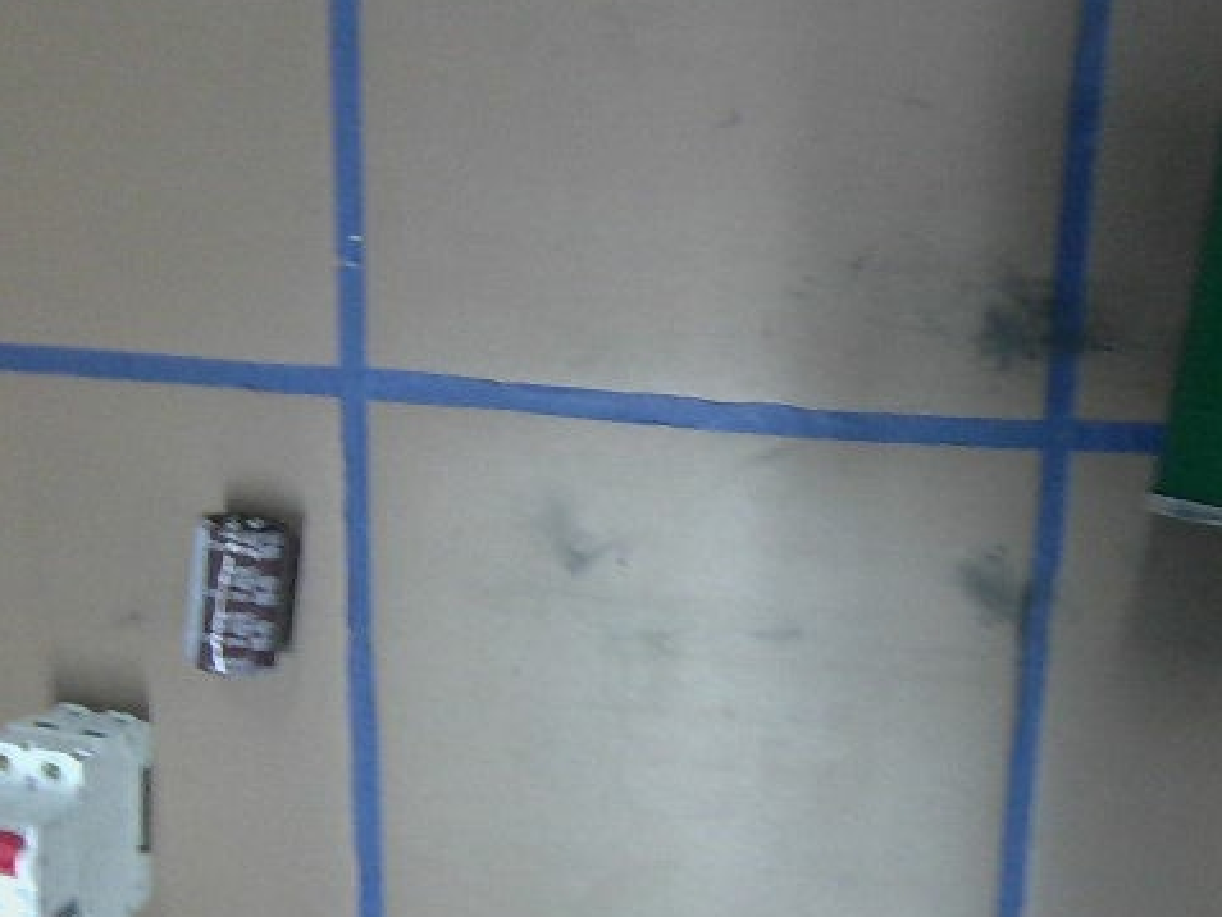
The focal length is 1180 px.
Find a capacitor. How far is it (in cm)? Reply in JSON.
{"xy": [239, 626], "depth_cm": 42.0}
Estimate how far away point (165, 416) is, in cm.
42.2
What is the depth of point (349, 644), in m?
0.437
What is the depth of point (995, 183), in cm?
39.0
